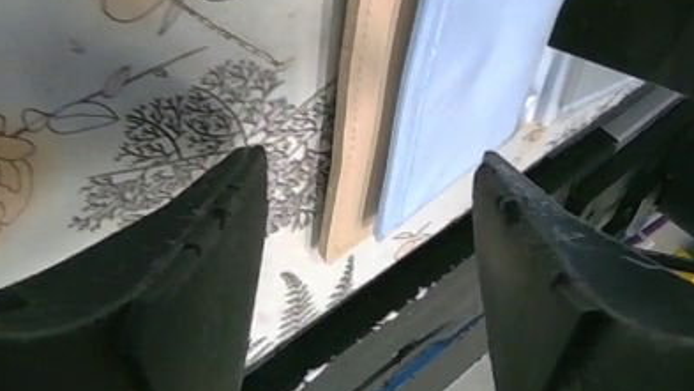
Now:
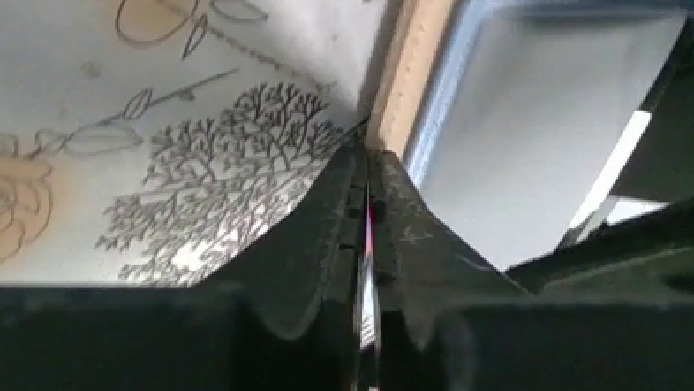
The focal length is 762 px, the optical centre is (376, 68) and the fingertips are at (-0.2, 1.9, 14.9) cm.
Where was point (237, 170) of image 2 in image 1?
[201, 147]
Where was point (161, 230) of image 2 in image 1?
[130, 210]
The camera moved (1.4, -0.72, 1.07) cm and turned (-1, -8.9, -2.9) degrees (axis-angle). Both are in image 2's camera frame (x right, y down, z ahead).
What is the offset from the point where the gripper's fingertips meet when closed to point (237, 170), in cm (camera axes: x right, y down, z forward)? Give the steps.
In image 1: (201, 147)
Lens distortion: small
Corrected for the turn = (201, 147) rotated by (1, 8.9, 2.9) degrees = (319, 126)
Parallax in x = 319 - 237 = 82 px
Pixels from centre = 319 - 376 = -57 px
Depth = (focal length × move right - pixels from centre × move ahead) / parallax = (762 × 1.4 - (-57) × 1.07) / 82 = (1066.8 - (-60.99)) / 82 = 1127.79 / 82 = 13.8 cm
Right of the camera = (x - centre x) × depth / focal length = (237 - 376) × 13.8 / 762 = -2.5 cm
Down from the camera = (y - centre y) × depth / focal length = (170 - 68) × 13.8 / 762 = 1.8 cm
Offset = (right, down, depth) - fingertips = (-2.5, 1.8, 13.8) - (-0.2, 1.9, 14.9) = (-2.3, -0.1, -1.1) cm
If I closed now, would that point be between the fingertips? maybe
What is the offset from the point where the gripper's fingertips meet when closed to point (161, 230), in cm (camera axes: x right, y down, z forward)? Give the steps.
In image 1: (130, 210)
Lens distortion: small
Corrected for the turn = (130, 210) rotated by (1, 8.9, 2.9) degrees = (250, 182)
Parallax in x = 250 - 161 = 89 px
Pixels from centre = 250 - 376 = -126 px
Depth = (focal length × move right - pixels from centre × move ahead) / parallax = (762 × 1.4 - (-126) × 1.07) / 89 = (1066.8 - (-134.82)) / 89 = 1201.62 / 89 = 13.5 cm
Right of the camera = (x - centre x) × depth / focal length = (161 - 376) × 13.5 / 762 = -3.8 cm
Down from the camera = (y - centre y) × depth / focal length = (230 - 68) × 13.5 / 762 = 2.9 cm
Offset = (right, down, depth) - fingertips = (-3.8, 2.9, 13.5) - (-0.2, 1.9, 14.9) = (-3.6, 1.0, -1.4) cm
If I closed now, would that point be between the fingertips? maybe
